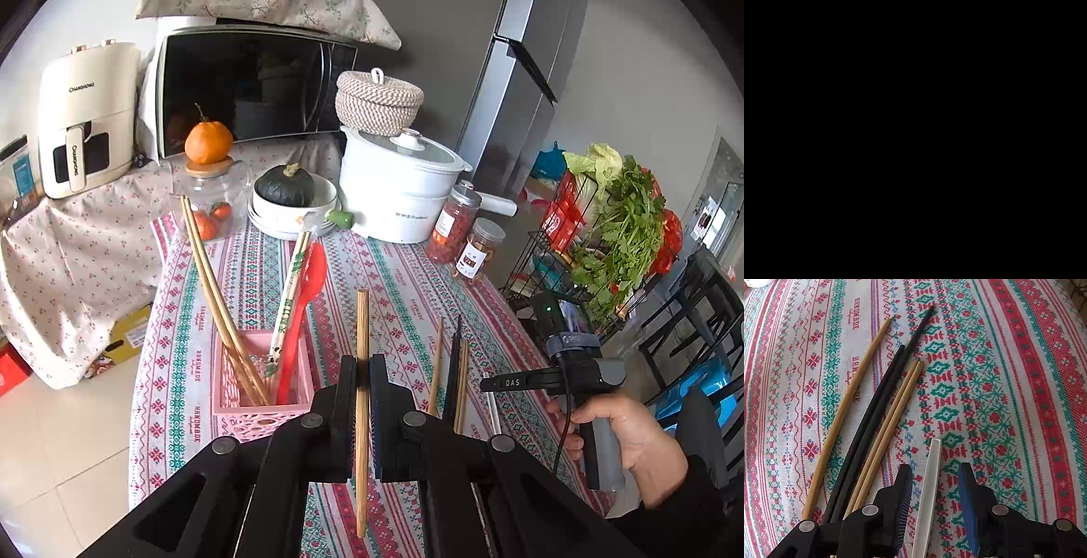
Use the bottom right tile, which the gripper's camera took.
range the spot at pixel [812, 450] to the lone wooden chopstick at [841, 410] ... 0.046 meters
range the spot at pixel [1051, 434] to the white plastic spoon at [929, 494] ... 0.093 meters
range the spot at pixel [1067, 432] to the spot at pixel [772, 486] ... 0.264 meters
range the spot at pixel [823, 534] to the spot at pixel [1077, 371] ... 0.187 meters
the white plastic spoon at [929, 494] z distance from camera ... 0.135 meters
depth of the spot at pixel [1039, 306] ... 0.139 meters
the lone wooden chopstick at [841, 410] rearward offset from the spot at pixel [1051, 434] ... 0.041 meters
